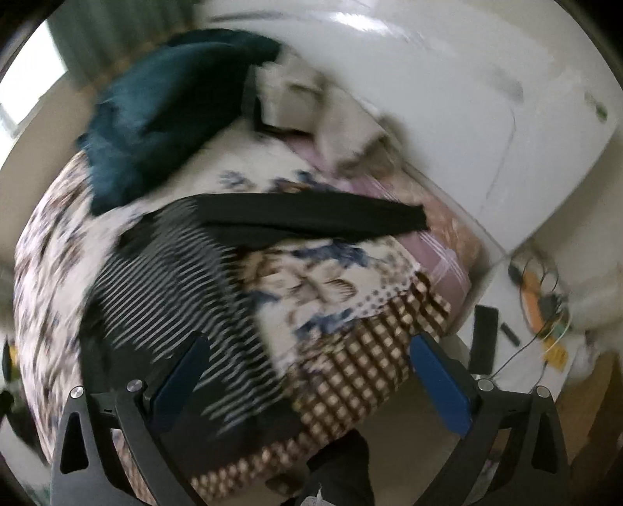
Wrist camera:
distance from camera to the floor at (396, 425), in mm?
705 millimeters
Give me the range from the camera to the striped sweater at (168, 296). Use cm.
47 centimeters
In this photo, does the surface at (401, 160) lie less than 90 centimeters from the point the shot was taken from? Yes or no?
Yes
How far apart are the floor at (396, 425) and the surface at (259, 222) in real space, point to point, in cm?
83 centimeters
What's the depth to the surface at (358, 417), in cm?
33 centimeters
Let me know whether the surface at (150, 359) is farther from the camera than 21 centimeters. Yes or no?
Yes
